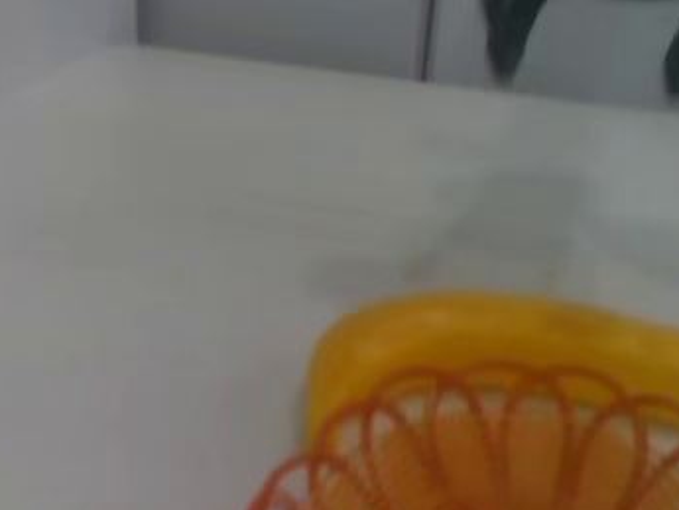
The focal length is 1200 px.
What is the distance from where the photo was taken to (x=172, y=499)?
0.405 m

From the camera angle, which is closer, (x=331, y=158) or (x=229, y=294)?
(x=229, y=294)

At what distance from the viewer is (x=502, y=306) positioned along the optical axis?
48.1 centimetres

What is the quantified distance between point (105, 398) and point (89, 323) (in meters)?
0.062

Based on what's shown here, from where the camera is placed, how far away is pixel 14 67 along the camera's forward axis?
2.618 feet

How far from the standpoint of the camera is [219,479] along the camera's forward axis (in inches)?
16.40

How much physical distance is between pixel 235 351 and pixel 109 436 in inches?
3.08

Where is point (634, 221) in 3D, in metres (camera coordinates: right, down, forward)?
(0.157, -0.018, 0.650)

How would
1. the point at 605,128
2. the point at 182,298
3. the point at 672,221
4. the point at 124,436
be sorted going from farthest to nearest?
the point at 605,128 → the point at 672,221 → the point at 182,298 → the point at 124,436

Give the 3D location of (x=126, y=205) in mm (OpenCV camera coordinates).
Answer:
(-113, -26, 634)

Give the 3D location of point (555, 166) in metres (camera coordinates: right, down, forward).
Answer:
(0.129, -0.053, 0.722)

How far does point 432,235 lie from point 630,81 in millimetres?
326

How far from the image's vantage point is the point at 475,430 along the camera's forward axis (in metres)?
0.403

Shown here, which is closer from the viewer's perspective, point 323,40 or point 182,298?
point 182,298

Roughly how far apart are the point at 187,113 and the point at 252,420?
0.371 meters

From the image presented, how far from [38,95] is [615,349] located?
0.481 metres

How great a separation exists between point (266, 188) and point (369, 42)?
0.293 m

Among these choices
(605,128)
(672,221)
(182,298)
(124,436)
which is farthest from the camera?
(605,128)

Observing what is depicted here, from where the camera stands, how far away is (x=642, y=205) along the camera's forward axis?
2.193 ft

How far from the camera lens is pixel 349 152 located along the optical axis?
728mm

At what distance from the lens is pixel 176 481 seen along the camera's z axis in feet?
1.358

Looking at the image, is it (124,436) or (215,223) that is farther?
(215,223)

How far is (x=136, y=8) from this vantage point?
37.74 inches
